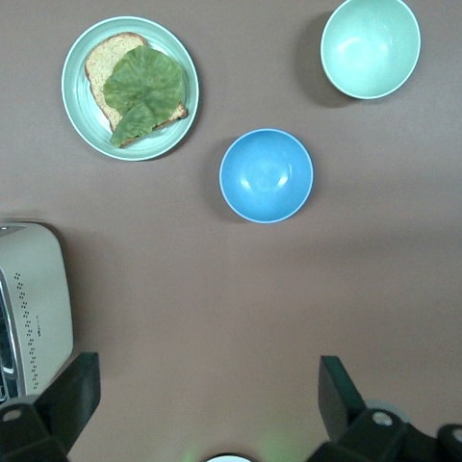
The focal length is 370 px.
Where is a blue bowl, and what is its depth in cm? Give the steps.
Pixel: (267, 168)
Opposite edges: (219, 175), (313, 175)
Apparent size = 313 − 219 = 94 px
Actual size ≈ 13.5 cm
Depth = focal length × actual size ÷ apparent size = 370 × 13.5 ÷ 94 = 53.1 cm
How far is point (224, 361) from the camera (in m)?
0.659
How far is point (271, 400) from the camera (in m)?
0.677
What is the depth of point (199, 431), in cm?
69.1
